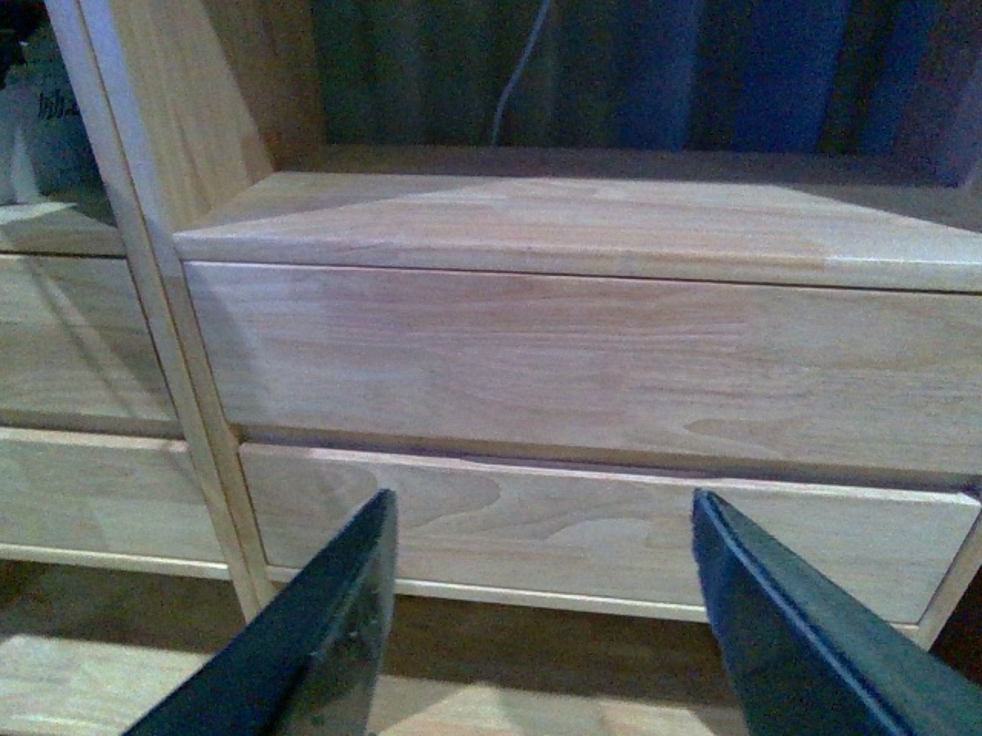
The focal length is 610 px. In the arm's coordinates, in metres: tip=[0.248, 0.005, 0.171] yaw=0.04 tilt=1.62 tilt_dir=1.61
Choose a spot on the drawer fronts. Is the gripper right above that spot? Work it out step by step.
Drawer fronts: at (583, 361)
Where the gripper would land: (537, 731)
Error right in the image ≈ 0.047 m
Error up in the image ≈ 0.276 m
Image right, in the arm's axes = (cos(yaw), sin(yaw)) = (cos(0.04), sin(0.04)) = (0.999, 0.040)
Image up, in the arm's axes = (-sin(yaw), cos(yaw)) = (-0.040, 0.999)
Move = error right * image right + error up * image up = 0.047 * (0.999, 0.040) + 0.276 * (-0.040, 0.999) = (0.036, 0.278) m
Goal = tip + move = (0.248, 0.005) + (0.036, 0.278) = (0.284, 0.283) m
Length of the move = sqrt(0.036^2 + 0.278^2) = 0.280 m
Lined up (within 0.02 m)? 0.280 >= 0.02, so no
